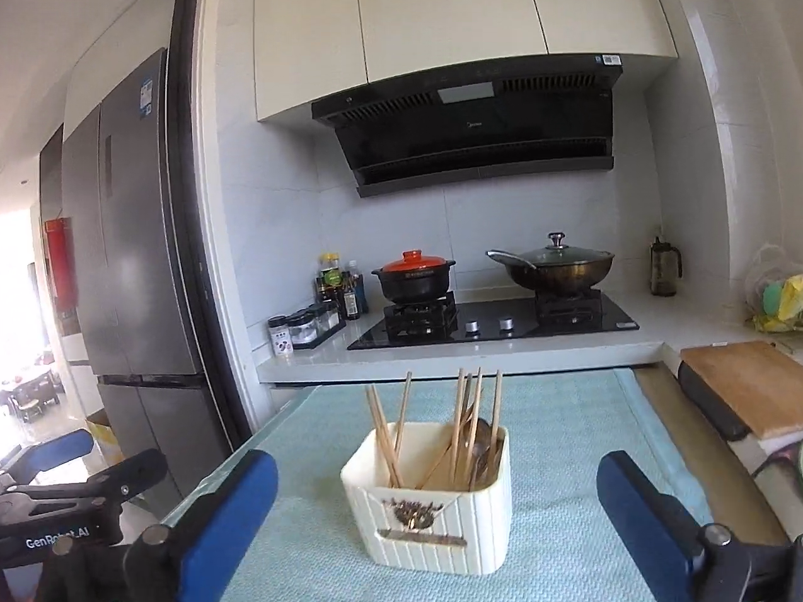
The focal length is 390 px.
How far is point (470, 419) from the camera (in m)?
0.434
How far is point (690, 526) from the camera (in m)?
0.071
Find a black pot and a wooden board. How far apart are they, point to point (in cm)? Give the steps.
Black pot: pixel (408, 286), depth ≈ 110.9 cm
Wooden board: pixel (765, 385), depth ≈ 44.5 cm
Gap across the image ≈ 64.0 cm
Depth gap = 110.9 - 44.5 = 66.4 cm
Distance = sqrt(gap across the image^2 + depth gap^2) = sqrt(64.0^2 + 66.4^2) = 92.2 cm
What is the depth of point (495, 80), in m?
0.876
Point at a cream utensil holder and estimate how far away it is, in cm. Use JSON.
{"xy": [443, 528], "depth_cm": 34.4}
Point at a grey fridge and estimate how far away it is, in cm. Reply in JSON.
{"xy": [135, 320], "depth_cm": 101.2}
